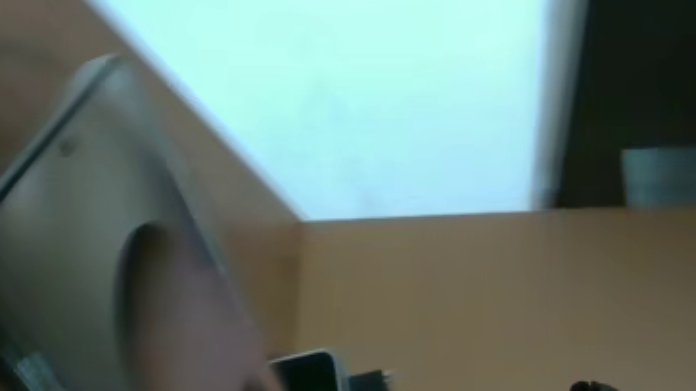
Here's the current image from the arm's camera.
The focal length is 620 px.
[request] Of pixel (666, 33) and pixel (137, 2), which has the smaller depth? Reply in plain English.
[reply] Should be pixel (137, 2).
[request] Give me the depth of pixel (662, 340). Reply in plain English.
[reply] Somewhere near 82.5 centimeters.
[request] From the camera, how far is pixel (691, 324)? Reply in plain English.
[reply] That's 82.2 centimeters.
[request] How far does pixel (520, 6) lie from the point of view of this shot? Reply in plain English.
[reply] 50.2 centimeters from the camera.
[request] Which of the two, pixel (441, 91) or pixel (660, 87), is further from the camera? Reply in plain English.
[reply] The more distant is pixel (660, 87).
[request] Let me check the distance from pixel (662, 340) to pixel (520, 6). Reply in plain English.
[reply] It's about 53.3 centimeters.
